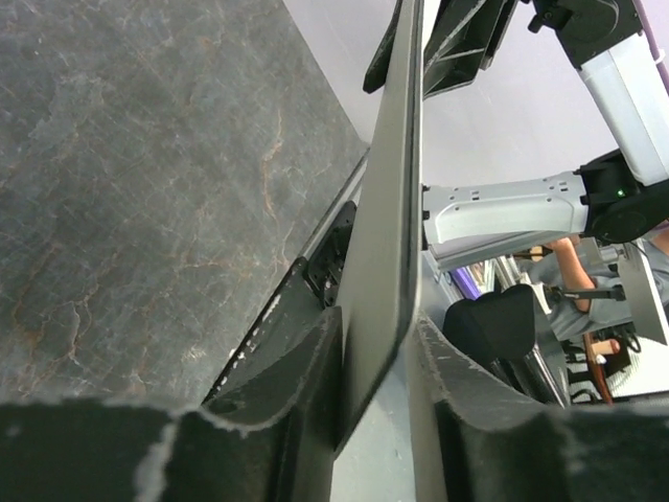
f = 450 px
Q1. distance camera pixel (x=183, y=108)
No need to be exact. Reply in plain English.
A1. Estimated at 0.50 m.

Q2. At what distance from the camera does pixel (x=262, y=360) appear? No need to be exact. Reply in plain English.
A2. It's roughly 0.48 m from the lens.

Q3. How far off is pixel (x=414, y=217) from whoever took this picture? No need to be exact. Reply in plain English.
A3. It's roughly 0.10 m from the lens.

